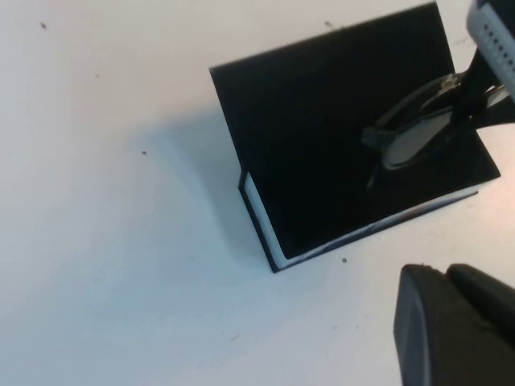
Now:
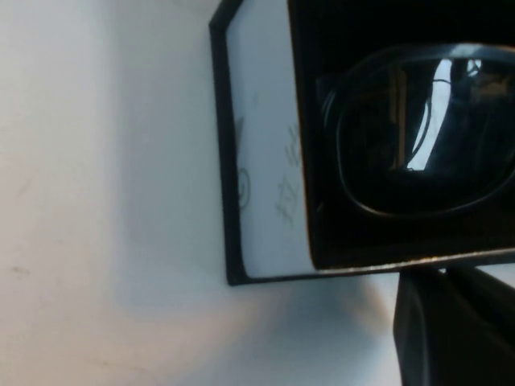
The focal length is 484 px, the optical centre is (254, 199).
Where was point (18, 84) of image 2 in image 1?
[197, 200]
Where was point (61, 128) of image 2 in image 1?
[212, 211]
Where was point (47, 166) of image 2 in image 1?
[210, 224]
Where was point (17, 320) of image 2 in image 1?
[208, 272]
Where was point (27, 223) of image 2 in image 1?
[207, 243]
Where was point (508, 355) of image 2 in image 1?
on the gripper
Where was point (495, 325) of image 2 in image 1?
on the gripper
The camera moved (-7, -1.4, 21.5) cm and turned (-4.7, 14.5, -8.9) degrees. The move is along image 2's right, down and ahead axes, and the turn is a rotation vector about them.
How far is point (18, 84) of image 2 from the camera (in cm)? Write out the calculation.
In image 1: (197, 200)
Lens distortion: small
With the camera's turn undone = (197, 200) rotated by (4.7, -14.5, 8.9) degrees = (70, 139)
Disparity in y = 139 - 84 = 55 px
Pixels from centre = 139 - 199 = -60 px
Depth = (focal length · move down - pixels from centre · move ahead) / disparity = (484 · (-1.4) - (-60) · 21.5) / 55 = (-677.6 - (-1290)) / 55 = 612.4 / 55 = 11.1 cm
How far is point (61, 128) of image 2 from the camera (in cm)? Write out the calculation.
In image 1: (212, 211)
Lens distortion: small
With the camera's turn undone = (212, 211) rotated by (4.7, -14.5, 8.9) degrees = (85, 154)
Disparity in y = 154 - 128 = 26 px
Pixels from centre = 154 - 199 = -45 px
Depth = (focal length · move down - pixels from centre · move ahead) / disparity = (484 · (-1.4) - (-45) · 21.5) / 26 = (-677.6 - (-967.5)) / 26 = 289.9 / 26 = 11.1 cm
